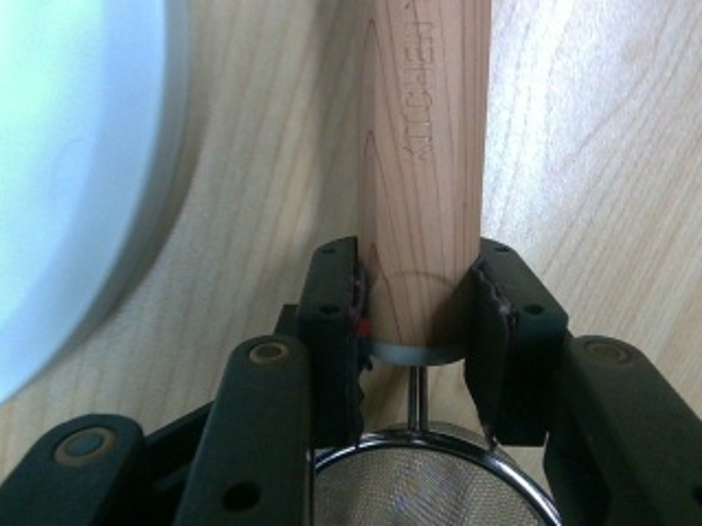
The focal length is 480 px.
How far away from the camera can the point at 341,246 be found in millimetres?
108

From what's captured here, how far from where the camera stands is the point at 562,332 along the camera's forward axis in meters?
0.072

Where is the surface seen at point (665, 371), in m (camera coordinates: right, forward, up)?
(0.085, 0.125, -0.029)

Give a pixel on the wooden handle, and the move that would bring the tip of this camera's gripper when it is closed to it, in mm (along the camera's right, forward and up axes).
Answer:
(424, 165), offset (-1, -31, 24)

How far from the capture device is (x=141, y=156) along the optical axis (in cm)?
10.0

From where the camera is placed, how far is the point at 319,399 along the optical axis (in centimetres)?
7.7

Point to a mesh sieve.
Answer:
[428,483]

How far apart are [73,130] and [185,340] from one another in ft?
0.177

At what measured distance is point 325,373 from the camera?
0.075m

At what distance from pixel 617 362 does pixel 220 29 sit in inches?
3.96

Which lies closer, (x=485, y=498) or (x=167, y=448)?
(x=167, y=448)

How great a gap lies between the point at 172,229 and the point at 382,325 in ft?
0.189

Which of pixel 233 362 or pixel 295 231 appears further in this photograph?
pixel 295 231

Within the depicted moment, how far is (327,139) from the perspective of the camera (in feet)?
0.361

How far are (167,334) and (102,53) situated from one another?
0.065 metres

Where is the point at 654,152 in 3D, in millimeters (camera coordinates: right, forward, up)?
(73, 111, 27)

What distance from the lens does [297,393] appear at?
0.208 feet

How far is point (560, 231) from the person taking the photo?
0.115 meters

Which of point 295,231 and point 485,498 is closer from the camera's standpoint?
point 485,498
